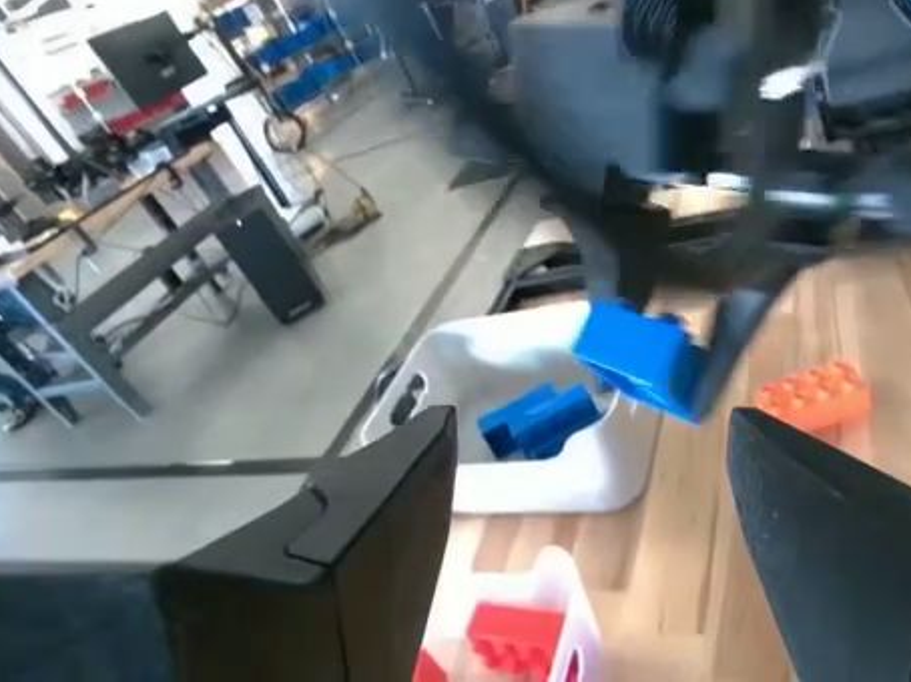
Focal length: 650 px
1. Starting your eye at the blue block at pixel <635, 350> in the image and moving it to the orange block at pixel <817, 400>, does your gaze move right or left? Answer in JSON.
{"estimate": "right"}
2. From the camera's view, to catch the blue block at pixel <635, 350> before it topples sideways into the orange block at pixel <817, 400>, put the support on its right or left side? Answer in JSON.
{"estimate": "right"}
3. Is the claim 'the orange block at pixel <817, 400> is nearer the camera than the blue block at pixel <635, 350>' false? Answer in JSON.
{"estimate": "yes"}
